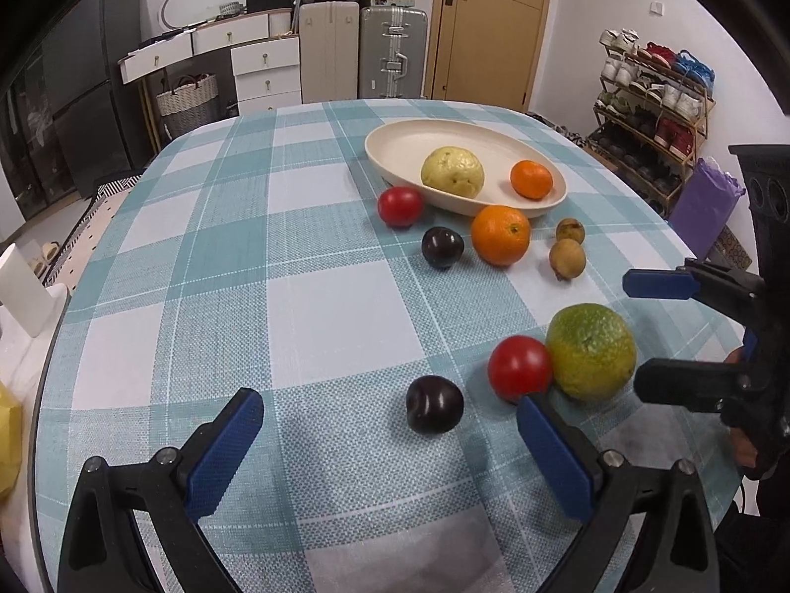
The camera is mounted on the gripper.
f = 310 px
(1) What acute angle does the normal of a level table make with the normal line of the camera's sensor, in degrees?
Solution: 40 degrees
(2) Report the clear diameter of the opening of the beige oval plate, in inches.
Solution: 7.6 inches
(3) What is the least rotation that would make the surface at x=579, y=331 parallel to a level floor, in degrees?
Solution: 43 degrees
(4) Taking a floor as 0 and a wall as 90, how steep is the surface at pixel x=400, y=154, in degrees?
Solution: 11 degrees
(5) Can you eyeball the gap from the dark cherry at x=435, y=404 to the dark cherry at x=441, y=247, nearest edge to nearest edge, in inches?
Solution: 3.1 inches
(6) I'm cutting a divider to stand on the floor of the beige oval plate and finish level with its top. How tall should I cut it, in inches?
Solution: 1.0 inches
